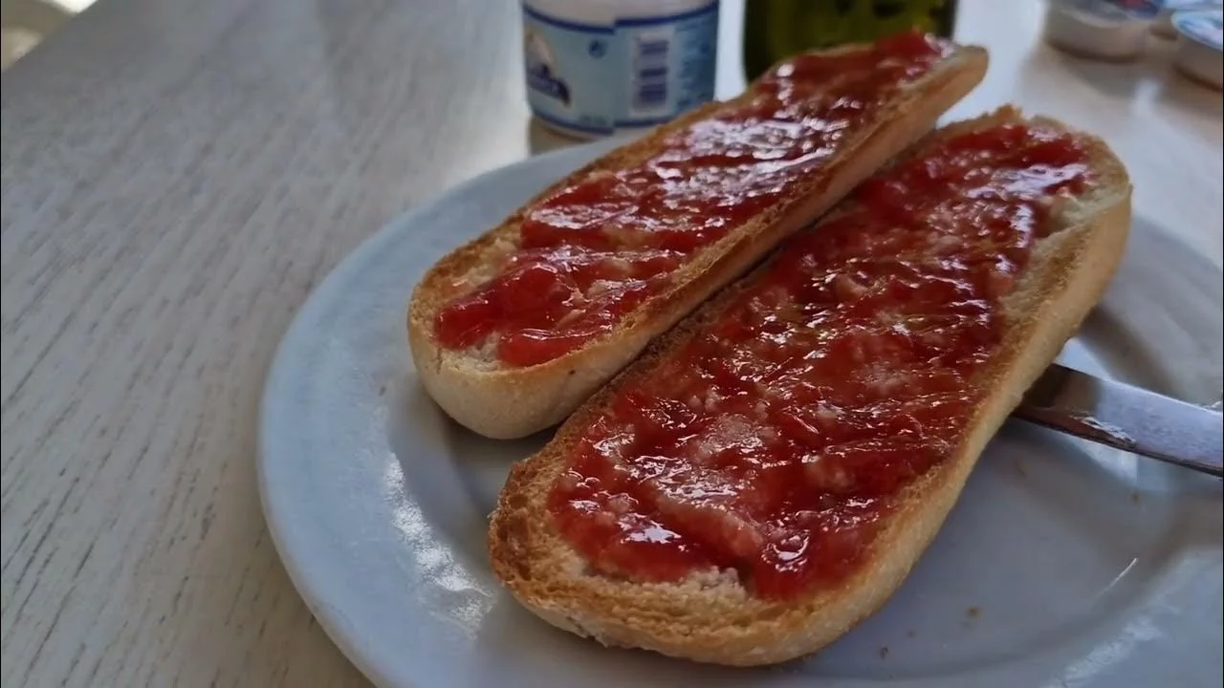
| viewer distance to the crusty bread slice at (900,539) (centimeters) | 26.6 |
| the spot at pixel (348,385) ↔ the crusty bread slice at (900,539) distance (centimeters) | 12.6 |
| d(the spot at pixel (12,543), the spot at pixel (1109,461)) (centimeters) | 23.8 |
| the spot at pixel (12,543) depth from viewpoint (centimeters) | 30.3 |
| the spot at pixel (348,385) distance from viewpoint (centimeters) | 31.4 |
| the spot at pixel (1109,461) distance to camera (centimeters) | 30.7 |
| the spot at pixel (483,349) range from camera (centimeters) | 30.9 |
